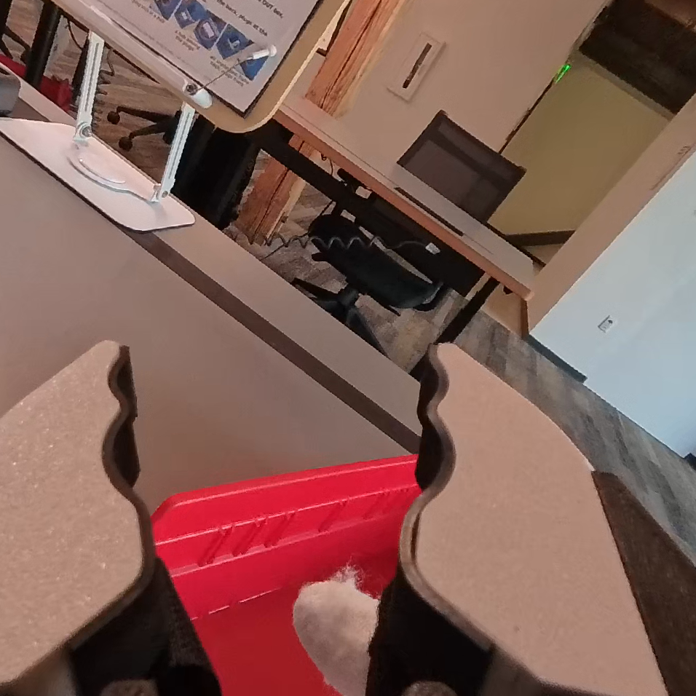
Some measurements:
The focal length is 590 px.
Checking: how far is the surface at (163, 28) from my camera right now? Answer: ~24.5 in
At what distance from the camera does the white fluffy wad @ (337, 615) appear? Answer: ~5.9 in
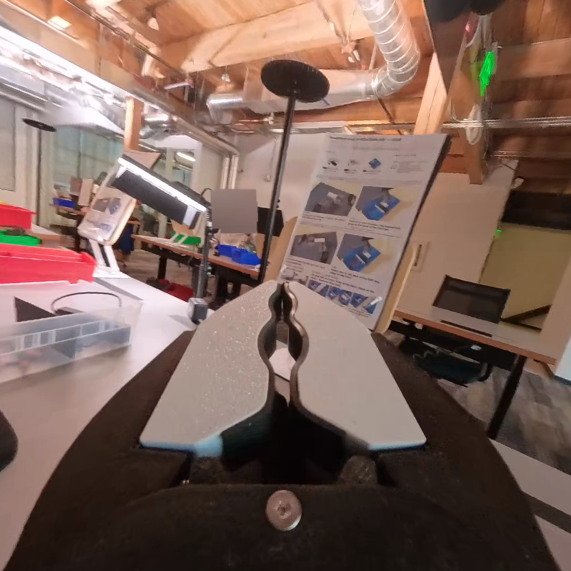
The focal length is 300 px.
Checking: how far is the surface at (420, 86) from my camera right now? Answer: ~156.3 in
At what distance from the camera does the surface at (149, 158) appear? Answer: ~52.4 in
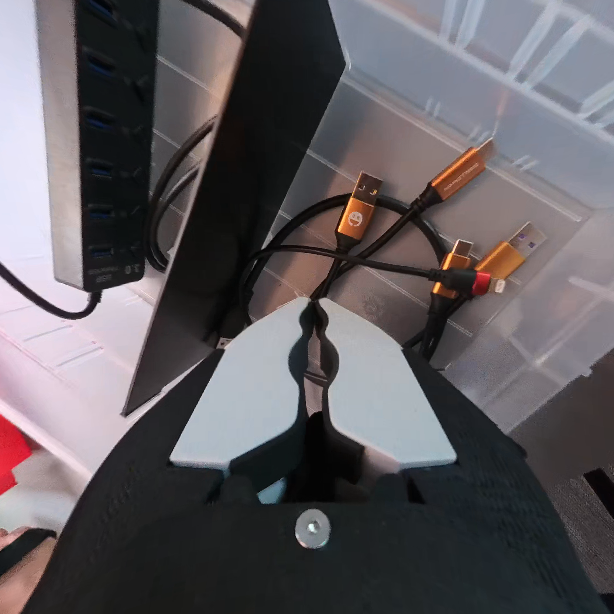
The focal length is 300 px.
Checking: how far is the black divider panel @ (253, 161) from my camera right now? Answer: ~4.9 in
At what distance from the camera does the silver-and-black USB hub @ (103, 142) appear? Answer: ~6.4 in
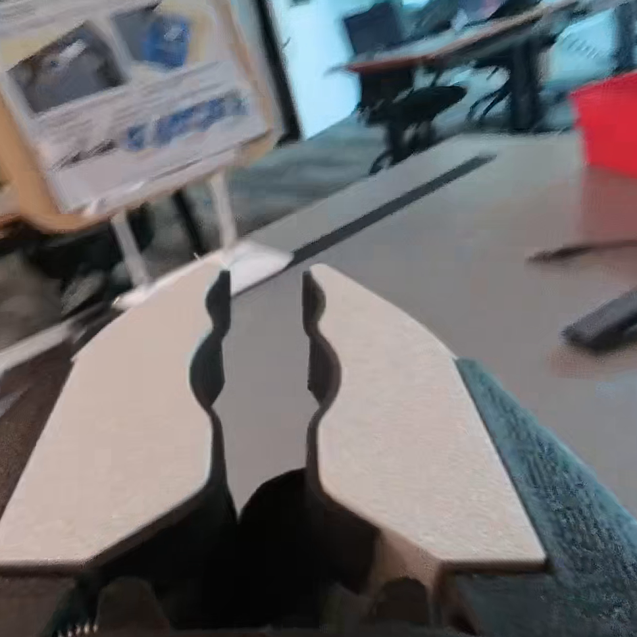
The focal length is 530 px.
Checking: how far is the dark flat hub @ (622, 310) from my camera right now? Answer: ~16.9 in
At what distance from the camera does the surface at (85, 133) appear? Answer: ~22.9 in
